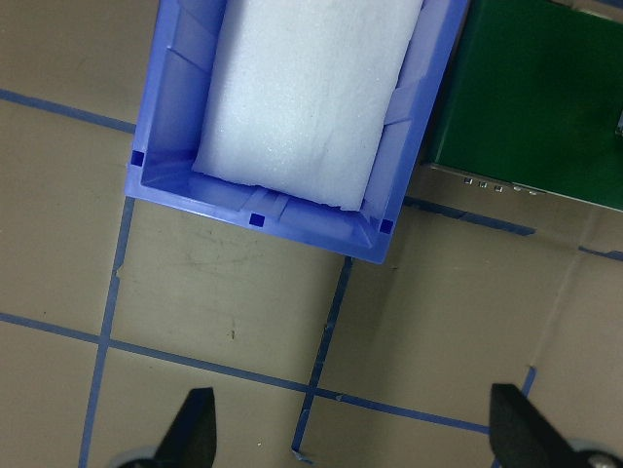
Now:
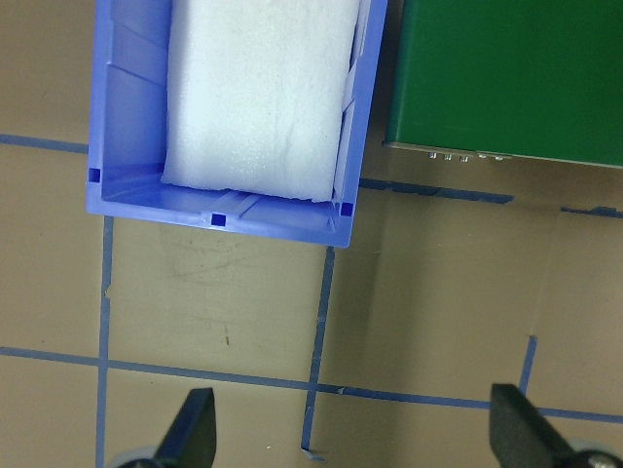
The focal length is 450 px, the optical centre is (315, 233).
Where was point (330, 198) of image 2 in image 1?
[359, 208]
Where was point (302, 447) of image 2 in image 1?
[292, 447]
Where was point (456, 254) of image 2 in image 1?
[471, 279]
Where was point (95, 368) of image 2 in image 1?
[95, 345]
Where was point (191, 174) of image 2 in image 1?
[223, 165]
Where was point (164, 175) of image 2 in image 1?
[195, 162]
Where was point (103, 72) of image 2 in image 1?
[162, 55]
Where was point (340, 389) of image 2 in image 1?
[338, 396]
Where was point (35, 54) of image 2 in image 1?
[78, 20]
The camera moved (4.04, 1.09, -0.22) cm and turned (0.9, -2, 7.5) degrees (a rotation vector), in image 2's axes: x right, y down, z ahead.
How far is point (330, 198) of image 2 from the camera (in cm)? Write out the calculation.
In image 1: (359, 208)
Lens distortion: small
Corrected for the turn = (359, 208) rotated by (-0.9, 2, -7.5) degrees = (372, 208)
Disparity in x = 372 - 330 = 42 px
Pixels from centre = 372 - 315 = 57 px
Depth = (focal length * move right - pixels from centre * move ahead) / disparity = (450 * 4.04 - 57 * (-0.22)) / 42 = (1818 - (-12.54)) / 42 = 1830.54 / 42 = 43.6 cm
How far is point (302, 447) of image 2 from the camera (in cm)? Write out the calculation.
In image 1: (292, 447)
Lens distortion: small
Corrected for the turn = (292, 447) rotated by (-0.9, 2, -7.5) degrees = (336, 456)
Disparity in x = 336 - 302 = 34 px
Pixels from centre = 336 - 315 = 21 px
Depth = (focal length * move right - pixels from centre * move ahead) / disparity = (450 * 4.04 - 21 * (-0.22)) / 34 = (1818 - (-4.62)) / 34 = 1822.62 / 34 = 53.6 cm
